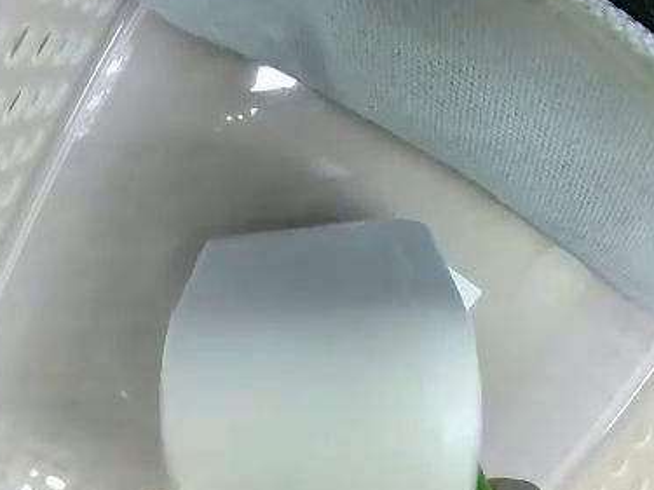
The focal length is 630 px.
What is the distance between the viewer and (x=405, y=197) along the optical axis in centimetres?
16.1

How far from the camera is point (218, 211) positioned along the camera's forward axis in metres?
0.15

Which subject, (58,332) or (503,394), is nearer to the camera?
(58,332)

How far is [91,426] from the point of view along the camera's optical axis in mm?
168

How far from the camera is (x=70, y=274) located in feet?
0.51

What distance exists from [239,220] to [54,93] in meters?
0.06

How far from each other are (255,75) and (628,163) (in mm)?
87

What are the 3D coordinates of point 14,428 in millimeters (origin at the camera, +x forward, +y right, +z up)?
(164, -91, -54)

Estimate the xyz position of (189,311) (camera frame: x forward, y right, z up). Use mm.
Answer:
(93, -21, -10)

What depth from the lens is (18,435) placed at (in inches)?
6.51

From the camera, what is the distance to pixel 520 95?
0.307 ft

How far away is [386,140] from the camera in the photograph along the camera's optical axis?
0.16 m

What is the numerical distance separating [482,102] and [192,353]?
6.0cm

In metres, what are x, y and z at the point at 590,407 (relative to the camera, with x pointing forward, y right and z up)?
(0.191, 0.087, -0.052)

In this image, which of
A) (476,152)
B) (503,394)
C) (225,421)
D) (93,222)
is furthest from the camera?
(503,394)

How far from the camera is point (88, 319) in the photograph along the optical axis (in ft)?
0.52

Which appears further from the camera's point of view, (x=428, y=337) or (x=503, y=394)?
(x=503, y=394)

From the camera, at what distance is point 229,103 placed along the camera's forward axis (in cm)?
14.8

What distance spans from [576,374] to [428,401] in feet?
0.40

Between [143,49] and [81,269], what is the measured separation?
5.8cm

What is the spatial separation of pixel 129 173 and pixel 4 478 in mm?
106

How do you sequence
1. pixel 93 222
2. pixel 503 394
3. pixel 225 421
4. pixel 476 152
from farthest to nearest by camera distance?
pixel 503 394 > pixel 93 222 > pixel 476 152 > pixel 225 421

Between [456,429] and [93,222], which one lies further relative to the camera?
[93,222]
